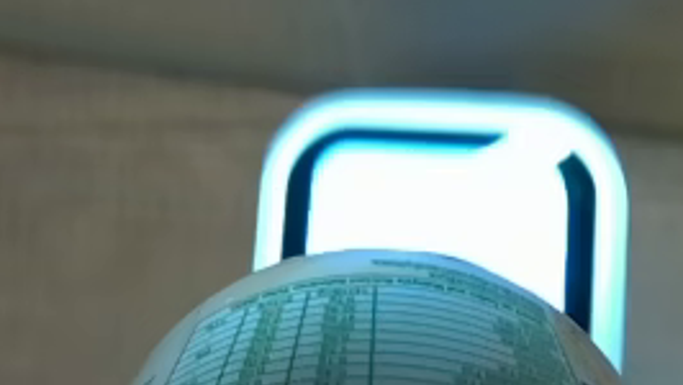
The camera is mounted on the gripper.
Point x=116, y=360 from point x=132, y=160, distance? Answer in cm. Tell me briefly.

Straight-line distance, point x=116, y=360 to point x=132, y=160: 7.7 cm.

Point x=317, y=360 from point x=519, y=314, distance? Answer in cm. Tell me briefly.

Straight-line distance, point x=317, y=360 to point x=519, y=314: 2.5 cm.

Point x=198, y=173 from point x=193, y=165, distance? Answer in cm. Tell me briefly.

Straight-line distance, point x=198, y=173 to point x=193, y=165: 0.4 cm.

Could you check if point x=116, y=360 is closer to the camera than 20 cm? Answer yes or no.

no

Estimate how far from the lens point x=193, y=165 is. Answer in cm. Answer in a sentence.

The z-distance from the camera to point x=193, y=165 is 31.4 cm.

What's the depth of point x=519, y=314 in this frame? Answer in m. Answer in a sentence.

From the viewpoint of this photo, point x=519, y=314 is 0.094 m away.

